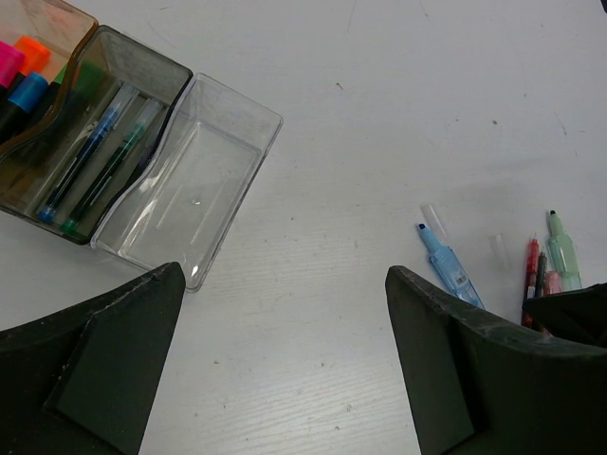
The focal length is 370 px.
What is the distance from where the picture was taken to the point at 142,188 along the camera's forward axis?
328mm

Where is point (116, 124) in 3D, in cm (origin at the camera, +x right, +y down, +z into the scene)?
(-16.1, -9.5, 33.1)

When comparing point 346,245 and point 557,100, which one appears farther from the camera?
point 557,100

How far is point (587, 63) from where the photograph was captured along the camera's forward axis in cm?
52.9

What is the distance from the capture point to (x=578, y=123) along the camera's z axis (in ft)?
1.63

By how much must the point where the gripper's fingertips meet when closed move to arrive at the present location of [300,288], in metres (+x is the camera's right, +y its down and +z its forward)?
(0.009, 0.037, 0.198)

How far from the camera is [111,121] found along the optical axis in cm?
32.7

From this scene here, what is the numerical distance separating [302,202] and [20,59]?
26.4 centimetres

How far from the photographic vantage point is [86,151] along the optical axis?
0.32 metres

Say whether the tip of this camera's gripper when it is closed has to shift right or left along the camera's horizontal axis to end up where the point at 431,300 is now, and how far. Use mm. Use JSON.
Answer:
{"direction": "right", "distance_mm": 43}

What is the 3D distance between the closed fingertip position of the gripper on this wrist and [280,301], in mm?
197

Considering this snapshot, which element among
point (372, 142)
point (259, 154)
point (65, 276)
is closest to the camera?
point (65, 276)

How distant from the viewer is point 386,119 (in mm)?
416

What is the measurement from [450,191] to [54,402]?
416mm

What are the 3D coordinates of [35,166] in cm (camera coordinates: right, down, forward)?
(-21.5, -5.3, 30.4)

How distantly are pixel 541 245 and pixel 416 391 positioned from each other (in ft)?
1.34

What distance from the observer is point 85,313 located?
0.09 metres

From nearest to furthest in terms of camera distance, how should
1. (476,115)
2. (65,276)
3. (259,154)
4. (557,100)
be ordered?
(65,276), (259,154), (476,115), (557,100)

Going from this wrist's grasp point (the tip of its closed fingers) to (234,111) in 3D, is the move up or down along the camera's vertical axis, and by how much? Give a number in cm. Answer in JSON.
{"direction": "up", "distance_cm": 12.1}

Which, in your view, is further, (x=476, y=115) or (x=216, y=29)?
(x=476, y=115)

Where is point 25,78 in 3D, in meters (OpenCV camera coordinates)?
(-0.220, -0.124, 0.299)

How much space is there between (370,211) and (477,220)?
132 mm

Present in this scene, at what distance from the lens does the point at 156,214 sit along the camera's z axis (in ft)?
1.08

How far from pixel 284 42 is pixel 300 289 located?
10.51 inches

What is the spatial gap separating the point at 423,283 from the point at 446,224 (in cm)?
31.3

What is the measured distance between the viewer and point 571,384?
0.05 meters

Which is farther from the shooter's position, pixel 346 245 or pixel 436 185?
pixel 436 185
